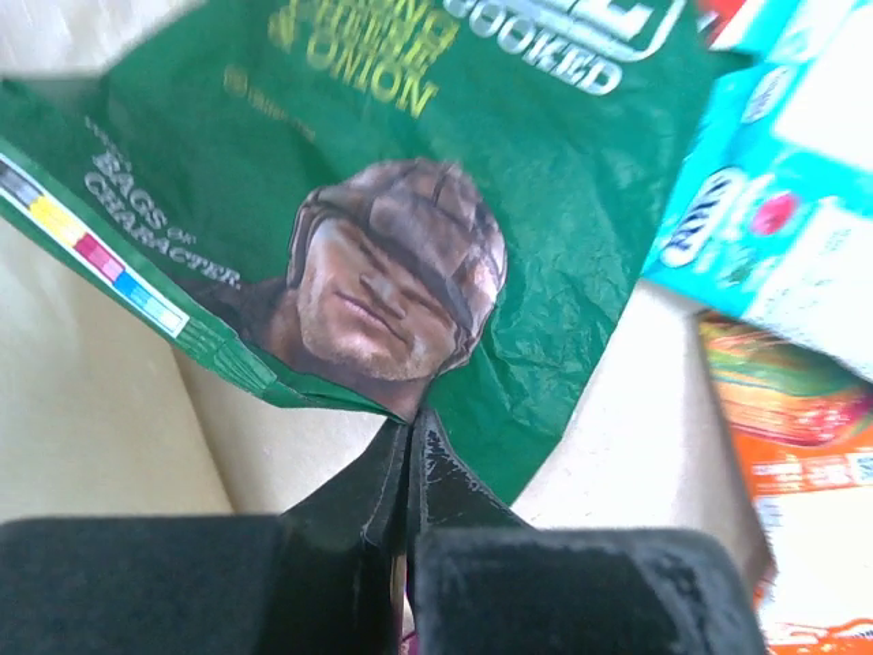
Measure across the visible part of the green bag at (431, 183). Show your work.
Real span ~ 19.0 cm
Edge pixels: (125, 58), (639, 268)
Span in the image = sqrt((639 - 125)**2 + (268 - 58)**2) = 555 px
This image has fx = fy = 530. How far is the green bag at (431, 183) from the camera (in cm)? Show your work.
Depth = focal length * real span / span in the image = 530 * 19.0 / 555 = 18.1 cm
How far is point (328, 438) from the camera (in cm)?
25.0
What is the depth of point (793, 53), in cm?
20.8
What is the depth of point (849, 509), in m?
0.202
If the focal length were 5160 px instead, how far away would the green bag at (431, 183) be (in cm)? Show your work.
Depth = focal length * real span / span in the image = 5160 * 19.0 / 555 = 176.6 cm
